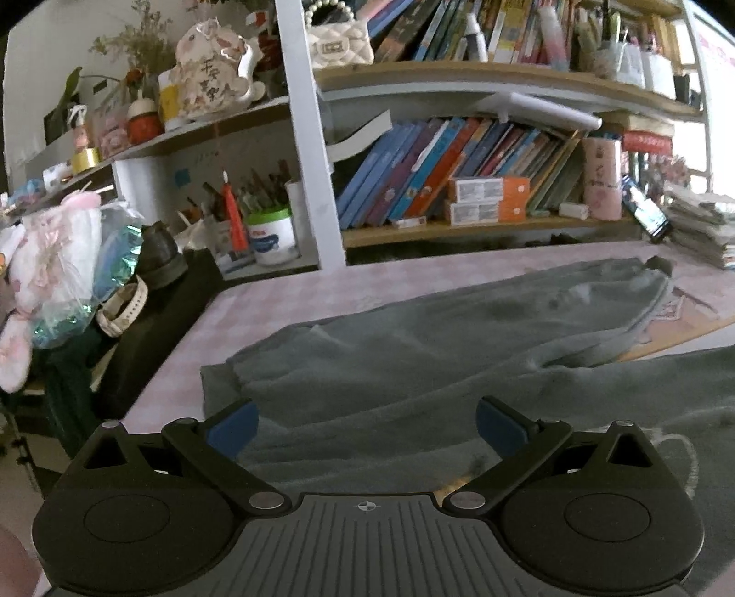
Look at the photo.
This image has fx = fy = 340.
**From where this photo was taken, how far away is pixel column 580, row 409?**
19.9 cm.

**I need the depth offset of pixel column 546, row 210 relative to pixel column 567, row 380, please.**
38.8 cm.

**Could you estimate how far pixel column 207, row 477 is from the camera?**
6.4 cm.

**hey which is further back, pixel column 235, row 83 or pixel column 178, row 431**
Pixel column 235, row 83.

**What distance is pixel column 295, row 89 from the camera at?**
43.0 cm.

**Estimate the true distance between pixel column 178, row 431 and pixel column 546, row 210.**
69.8 cm.

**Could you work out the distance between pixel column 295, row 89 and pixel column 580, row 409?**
53.6 cm.

